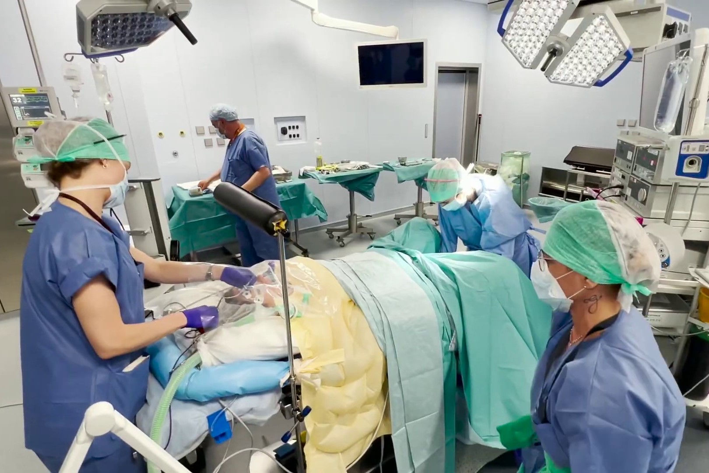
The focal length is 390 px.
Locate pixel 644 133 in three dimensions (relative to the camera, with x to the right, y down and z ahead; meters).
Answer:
(1.43, -0.51, 1.90)

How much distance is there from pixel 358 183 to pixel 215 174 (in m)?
1.48

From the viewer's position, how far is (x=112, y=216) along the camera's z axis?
1.39 meters

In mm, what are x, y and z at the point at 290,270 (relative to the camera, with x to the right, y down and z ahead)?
(-249, 135, 1509)

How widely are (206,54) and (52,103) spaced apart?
1.57m

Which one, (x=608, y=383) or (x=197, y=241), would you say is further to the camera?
(x=197, y=241)

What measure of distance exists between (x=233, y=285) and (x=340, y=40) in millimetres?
3832

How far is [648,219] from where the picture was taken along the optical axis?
5.70 feet

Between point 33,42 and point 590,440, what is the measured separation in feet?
12.0

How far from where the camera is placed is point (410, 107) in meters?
5.17

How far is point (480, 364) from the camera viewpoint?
1.51m

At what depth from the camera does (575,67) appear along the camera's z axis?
1.64 metres

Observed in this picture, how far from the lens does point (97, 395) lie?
1.03 m

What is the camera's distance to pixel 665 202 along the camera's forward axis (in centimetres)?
172

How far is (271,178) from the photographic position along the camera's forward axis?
3.11 meters

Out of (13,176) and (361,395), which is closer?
(361,395)

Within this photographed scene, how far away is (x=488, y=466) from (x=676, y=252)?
4.04 ft

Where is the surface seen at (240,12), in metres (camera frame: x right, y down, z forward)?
(-1.09, -2.14, 3.69)

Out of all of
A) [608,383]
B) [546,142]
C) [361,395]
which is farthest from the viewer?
[546,142]

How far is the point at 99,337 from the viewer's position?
0.95 m

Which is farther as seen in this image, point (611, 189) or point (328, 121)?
point (328, 121)

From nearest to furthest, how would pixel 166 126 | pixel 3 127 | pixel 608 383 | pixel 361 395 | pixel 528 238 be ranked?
pixel 608 383 → pixel 361 395 → pixel 528 238 → pixel 3 127 → pixel 166 126

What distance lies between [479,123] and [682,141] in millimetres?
4778
